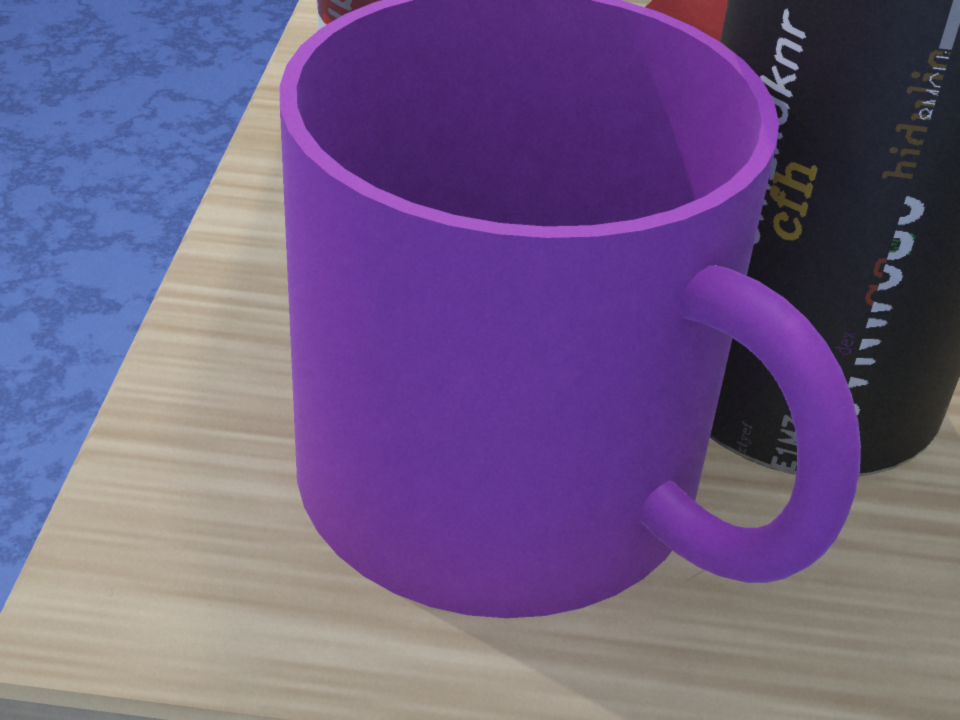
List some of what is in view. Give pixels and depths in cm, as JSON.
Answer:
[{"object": "mug", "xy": [529, 344], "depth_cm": 22.1}]

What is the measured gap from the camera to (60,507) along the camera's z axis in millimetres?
281

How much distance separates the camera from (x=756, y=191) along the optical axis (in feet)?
0.745

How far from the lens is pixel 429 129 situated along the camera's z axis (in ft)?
0.942

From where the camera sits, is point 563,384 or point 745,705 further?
point 745,705

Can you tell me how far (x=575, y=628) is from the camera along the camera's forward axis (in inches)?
10.43

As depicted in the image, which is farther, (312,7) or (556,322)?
(312,7)

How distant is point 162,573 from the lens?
27.0cm

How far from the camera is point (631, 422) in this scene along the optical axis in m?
0.239

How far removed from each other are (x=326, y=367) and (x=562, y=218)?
0.082 m

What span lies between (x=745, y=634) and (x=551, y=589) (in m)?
0.040

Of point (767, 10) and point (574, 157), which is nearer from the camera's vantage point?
point (767, 10)

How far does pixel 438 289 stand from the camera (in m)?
0.216

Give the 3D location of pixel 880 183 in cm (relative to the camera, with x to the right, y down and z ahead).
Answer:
(7.3, -3.2, 24.7)

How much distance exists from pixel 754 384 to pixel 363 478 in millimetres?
87

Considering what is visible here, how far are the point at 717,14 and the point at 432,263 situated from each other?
0.269m

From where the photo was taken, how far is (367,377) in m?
0.237

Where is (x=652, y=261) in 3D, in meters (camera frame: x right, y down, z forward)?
(0.027, -0.016, 0.215)
